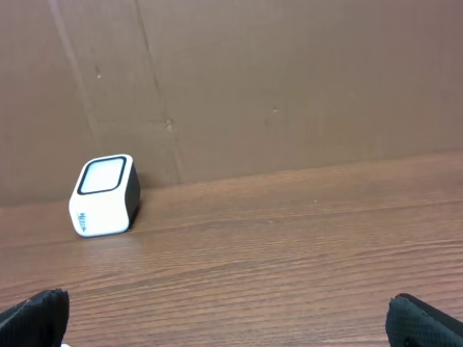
### Determine the physical width of the white barcode scanner. Round it.
~11cm

